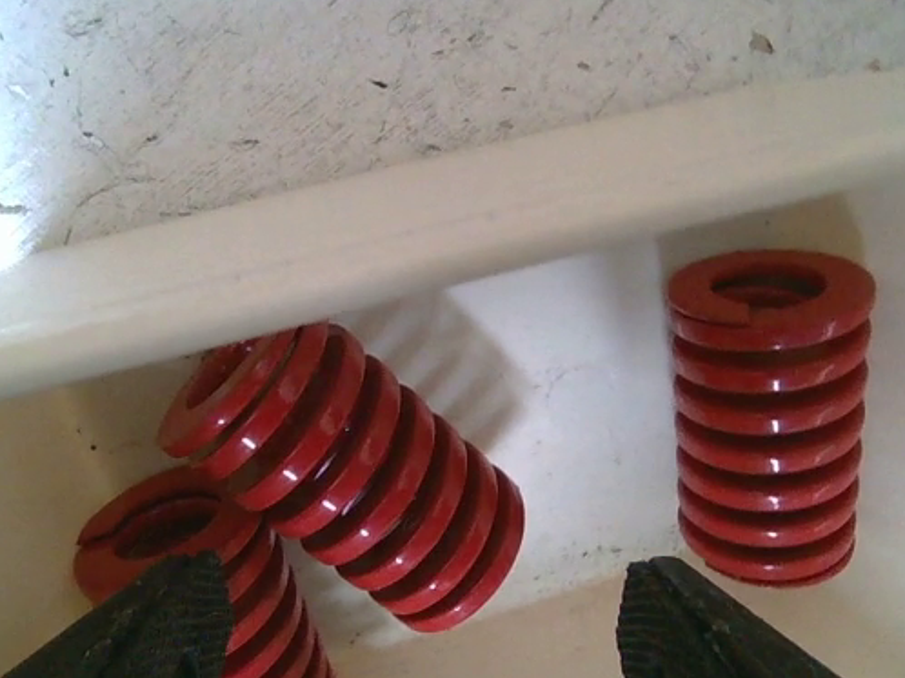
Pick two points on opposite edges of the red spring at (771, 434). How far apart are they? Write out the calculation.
True span ≈ 5.6 cm
Edge pixels: (771, 251), (771, 584)
Span in pixels = 584 − 251 = 333 px
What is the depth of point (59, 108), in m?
0.10
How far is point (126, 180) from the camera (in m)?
0.11
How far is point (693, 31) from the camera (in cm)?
11.3
